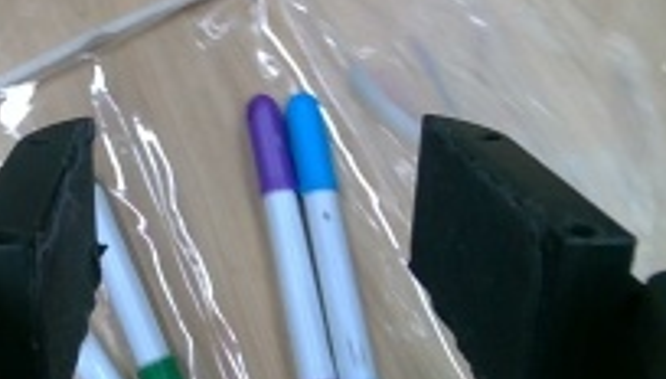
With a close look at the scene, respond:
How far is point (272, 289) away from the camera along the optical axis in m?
0.314

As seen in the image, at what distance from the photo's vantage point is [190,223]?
0.316 meters

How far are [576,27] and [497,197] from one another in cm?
30.1

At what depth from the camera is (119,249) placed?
11.77 inches

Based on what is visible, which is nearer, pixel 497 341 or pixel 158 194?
pixel 497 341

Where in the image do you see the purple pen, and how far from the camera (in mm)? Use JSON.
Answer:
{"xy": [285, 246], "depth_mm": 305}

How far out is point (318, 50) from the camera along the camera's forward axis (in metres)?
0.343

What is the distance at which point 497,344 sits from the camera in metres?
0.088

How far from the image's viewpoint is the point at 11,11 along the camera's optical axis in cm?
32.9

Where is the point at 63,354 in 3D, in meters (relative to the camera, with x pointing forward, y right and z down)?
(0.079, -0.031, 0.019)

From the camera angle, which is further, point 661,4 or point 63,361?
point 661,4

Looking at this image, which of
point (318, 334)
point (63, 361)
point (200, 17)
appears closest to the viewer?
point (63, 361)

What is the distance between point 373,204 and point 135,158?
4.34 inches

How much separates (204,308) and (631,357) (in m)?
0.247

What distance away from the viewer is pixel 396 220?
32.8 cm

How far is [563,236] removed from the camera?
0.252 feet

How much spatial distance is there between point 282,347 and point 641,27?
0.746 ft

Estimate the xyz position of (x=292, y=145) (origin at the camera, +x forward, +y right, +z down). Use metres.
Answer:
(0.318, -0.019, -0.020)
